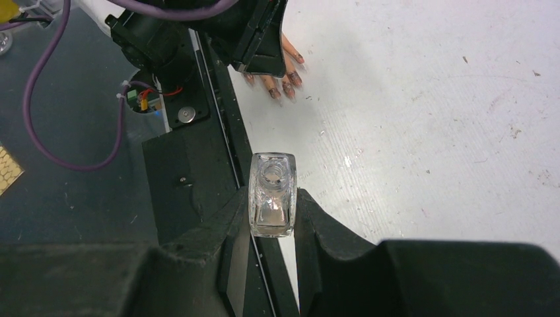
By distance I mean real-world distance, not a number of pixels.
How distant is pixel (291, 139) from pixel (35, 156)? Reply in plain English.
Pixel (35, 156) and pixel (291, 139) are 44.9 cm apart.

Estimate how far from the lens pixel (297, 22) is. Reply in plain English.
Measured from the camera, pixel (297, 22) is 49.0 cm away.

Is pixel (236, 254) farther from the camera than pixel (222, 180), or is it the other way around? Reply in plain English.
Of pixel (236, 254) and pixel (222, 180), the one sitting further away is pixel (222, 180).

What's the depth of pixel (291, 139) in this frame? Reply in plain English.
The depth of pixel (291, 139) is 43.0 cm.

